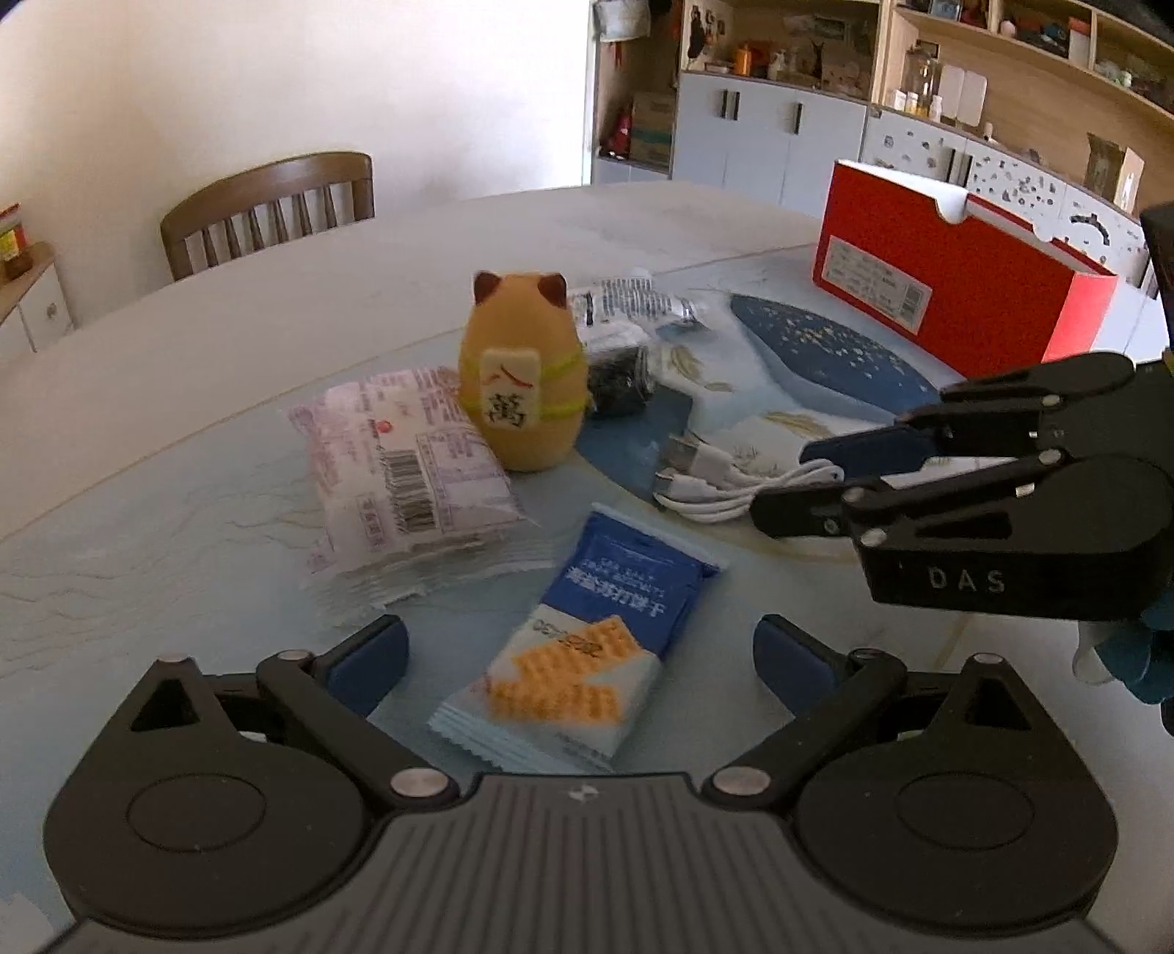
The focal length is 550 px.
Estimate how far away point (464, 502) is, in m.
0.17
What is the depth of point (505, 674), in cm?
13.4
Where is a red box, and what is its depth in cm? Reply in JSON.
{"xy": [955, 273], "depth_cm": 28.7}
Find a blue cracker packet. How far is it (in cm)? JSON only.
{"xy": [560, 697], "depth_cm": 13.0}
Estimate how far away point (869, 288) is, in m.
0.36
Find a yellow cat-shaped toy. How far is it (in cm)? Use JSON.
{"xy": [523, 365], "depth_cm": 17.5}
